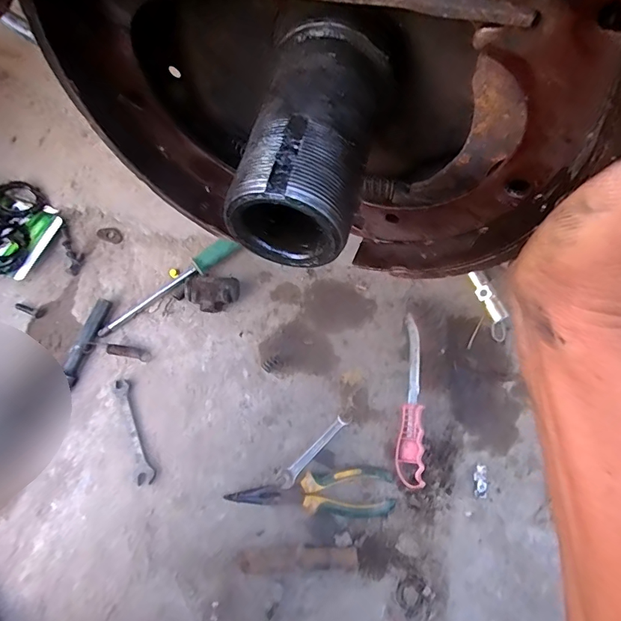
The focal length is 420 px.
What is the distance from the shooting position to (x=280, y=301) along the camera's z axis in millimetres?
588

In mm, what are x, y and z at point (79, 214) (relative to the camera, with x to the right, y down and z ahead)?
(-343, -143, 632)

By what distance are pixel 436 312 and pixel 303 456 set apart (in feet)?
0.81

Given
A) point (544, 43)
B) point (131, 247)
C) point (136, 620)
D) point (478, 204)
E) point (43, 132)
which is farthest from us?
point (43, 132)

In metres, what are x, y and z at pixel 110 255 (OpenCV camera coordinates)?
(-0.288, -0.079, 0.610)

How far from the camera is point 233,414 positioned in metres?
0.54

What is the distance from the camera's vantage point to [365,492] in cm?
51.2

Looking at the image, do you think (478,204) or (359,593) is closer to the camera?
(478,204)

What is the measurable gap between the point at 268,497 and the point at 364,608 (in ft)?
0.52

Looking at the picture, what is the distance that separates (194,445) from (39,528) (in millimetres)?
196

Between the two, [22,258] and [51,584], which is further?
[22,258]

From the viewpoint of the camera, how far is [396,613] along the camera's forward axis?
47.3cm

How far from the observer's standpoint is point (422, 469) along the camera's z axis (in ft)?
1.64

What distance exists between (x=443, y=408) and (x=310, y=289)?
23.5 cm

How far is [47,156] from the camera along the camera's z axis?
2.151 ft

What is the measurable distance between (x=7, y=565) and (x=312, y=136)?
0.60m

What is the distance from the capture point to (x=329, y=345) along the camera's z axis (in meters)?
0.57

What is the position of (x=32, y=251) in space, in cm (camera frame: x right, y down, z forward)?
(-38.9, -8.2, 59.5)

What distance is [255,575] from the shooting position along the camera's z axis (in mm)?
475

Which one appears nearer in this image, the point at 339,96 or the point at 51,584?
the point at 339,96

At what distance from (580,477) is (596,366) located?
0.148ft

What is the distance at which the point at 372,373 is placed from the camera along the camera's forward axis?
21.98 inches

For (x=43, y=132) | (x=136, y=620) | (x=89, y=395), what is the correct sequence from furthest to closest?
(x=43, y=132) → (x=89, y=395) → (x=136, y=620)
